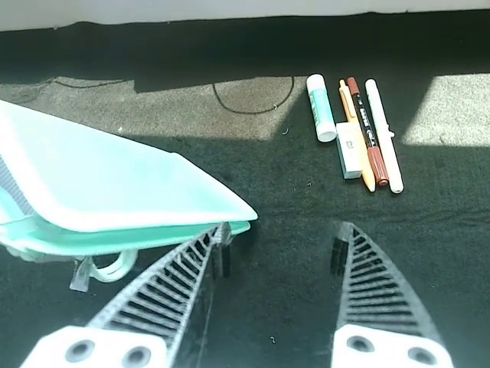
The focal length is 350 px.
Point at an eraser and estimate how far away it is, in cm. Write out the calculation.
Location: (346, 129)
Edge pixels: (338, 151), (357, 149)
Apparent size = √((357 − 338)² + (151 − 149)²) = 19 px
Actual size ≈ 1.8 cm
Depth = focal length × actual size ÷ apparent size = 350 × 1.8 ÷ 19 = 33.2 cm
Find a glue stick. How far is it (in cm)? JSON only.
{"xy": [315, 82], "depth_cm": 38.6}
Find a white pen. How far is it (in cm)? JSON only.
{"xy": [383, 133], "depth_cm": 35.2}
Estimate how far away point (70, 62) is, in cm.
49.4
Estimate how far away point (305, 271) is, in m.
0.314
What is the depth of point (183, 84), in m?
0.442
